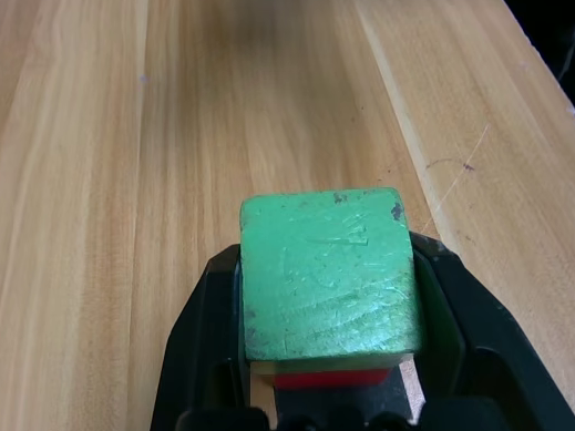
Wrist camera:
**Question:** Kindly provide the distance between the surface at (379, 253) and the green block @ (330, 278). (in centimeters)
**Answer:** 1.4 cm.

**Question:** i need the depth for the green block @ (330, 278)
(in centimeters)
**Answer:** 11.1 cm.

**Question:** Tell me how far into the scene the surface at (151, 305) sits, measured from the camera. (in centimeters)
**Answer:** 17.8 cm.

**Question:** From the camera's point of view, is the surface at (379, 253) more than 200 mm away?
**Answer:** No.

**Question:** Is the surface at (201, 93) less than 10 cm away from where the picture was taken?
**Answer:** No.

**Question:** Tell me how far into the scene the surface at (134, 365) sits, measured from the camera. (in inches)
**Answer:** 6.5 in.

